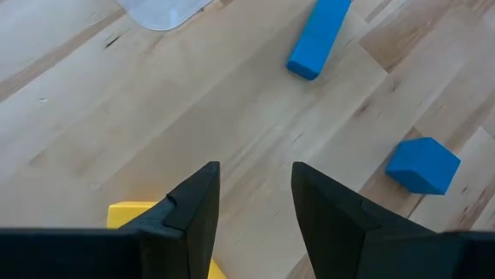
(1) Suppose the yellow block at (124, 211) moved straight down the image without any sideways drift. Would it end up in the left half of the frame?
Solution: Yes.
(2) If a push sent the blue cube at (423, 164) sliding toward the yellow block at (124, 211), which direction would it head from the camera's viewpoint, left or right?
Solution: Left.
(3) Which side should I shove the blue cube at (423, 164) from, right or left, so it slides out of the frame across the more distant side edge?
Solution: Right.
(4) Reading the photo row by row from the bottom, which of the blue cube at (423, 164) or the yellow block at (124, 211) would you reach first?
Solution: The yellow block.
